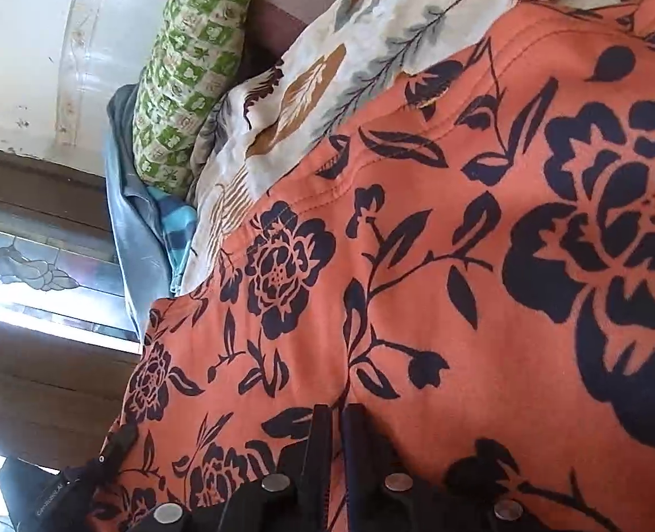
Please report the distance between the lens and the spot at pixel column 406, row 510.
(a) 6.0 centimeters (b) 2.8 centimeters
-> a
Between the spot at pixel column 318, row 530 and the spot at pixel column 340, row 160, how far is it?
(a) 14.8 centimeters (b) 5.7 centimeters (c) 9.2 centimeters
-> a
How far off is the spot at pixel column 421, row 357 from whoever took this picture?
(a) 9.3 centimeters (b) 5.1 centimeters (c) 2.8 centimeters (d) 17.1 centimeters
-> a
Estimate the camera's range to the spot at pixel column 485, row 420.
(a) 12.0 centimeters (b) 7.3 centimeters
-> b
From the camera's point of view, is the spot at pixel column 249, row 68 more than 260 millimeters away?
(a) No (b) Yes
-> b
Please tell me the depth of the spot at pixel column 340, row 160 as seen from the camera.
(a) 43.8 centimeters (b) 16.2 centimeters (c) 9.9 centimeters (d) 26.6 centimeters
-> b
